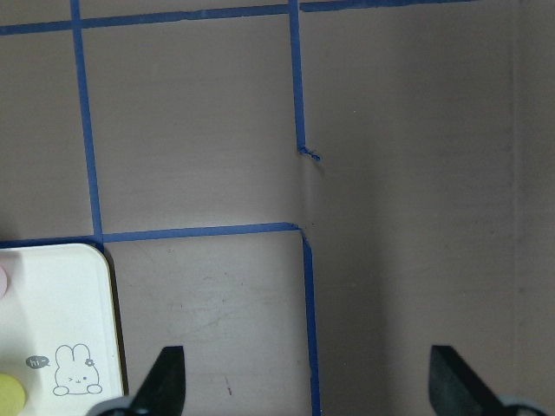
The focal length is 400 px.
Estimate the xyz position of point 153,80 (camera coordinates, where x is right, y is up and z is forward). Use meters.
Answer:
(-0.140, 0.145, 0.449)

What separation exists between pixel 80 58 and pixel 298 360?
16.79 inches

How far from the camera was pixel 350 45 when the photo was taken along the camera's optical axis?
17.43 inches

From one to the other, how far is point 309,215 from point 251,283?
10.4cm

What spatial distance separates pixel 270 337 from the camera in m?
0.476

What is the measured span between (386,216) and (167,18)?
329 mm

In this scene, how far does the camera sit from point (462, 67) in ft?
1.455

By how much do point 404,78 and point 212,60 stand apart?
21.3 centimetres

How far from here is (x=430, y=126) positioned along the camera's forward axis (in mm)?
450

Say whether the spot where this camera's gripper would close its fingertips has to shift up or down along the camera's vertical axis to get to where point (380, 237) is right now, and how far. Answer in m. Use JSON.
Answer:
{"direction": "up", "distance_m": 0.026}

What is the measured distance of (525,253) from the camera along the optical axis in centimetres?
46.3

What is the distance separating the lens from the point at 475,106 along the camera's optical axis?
44.7 centimetres

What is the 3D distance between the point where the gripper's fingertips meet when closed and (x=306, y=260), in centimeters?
30.7

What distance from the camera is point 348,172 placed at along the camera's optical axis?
0.456m

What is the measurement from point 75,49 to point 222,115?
17.9cm

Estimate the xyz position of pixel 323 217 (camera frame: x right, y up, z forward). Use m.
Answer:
(0.050, -0.009, 0.462)

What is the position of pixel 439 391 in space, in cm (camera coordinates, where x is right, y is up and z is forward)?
(5.5, -6.2, 13.7)

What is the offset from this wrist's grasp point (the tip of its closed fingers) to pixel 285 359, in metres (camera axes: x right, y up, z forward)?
(-0.005, -0.121, 0.318)

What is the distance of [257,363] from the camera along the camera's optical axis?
47.9cm

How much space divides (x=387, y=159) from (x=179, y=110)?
0.787 ft

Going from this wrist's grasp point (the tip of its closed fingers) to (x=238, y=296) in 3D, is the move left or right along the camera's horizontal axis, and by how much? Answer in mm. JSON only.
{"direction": "left", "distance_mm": 61}

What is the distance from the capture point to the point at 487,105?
0.447 metres
